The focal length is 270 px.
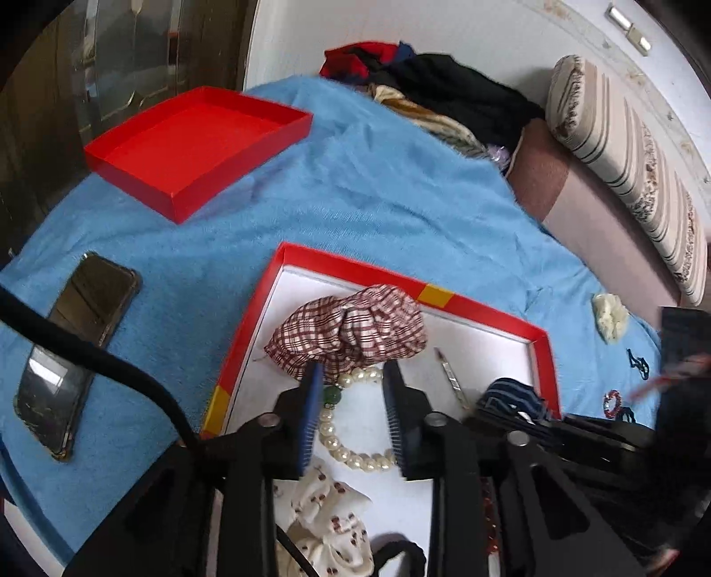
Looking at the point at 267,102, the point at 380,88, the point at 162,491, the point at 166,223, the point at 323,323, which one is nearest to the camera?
the point at 162,491

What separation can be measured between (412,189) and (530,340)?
227mm

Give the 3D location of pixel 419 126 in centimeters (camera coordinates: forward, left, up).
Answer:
(41.9, -12.0, 31.3)

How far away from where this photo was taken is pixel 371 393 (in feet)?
0.555

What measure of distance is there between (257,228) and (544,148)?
566 mm

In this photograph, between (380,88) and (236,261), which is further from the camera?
(380,88)

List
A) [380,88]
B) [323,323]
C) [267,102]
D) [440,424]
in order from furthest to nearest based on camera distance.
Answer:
[380,88] → [267,102] → [323,323] → [440,424]

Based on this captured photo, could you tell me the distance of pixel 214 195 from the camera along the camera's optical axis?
0.227m

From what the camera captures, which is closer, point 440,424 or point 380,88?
point 440,424

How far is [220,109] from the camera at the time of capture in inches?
12.74

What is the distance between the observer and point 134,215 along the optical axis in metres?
0.190

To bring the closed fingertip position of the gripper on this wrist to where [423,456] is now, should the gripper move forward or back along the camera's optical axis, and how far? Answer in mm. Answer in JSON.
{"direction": "back", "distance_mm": 62}

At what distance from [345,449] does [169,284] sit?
0.552 ft

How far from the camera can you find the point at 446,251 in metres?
0.277

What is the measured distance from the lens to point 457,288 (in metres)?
0.252

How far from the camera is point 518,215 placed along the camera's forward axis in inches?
16.10

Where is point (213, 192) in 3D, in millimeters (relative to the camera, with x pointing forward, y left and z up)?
(222, 134, 100)

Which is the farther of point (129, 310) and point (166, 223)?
point (166, 223)

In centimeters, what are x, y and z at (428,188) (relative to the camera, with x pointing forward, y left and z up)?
(33.7, -10.0, 14.6)

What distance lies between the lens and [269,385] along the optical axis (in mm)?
154

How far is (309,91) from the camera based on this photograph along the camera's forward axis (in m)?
0.359

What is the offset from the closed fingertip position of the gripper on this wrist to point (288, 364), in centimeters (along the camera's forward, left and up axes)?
(2.4, 3.8, -0.5)

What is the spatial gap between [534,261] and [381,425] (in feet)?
1.061

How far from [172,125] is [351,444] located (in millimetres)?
454

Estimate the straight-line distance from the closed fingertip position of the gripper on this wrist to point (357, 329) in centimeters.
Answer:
1.9

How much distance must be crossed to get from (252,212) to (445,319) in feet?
0.638

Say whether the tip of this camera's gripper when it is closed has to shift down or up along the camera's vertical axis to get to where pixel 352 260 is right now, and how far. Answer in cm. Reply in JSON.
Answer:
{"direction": "up", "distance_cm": 6.1}
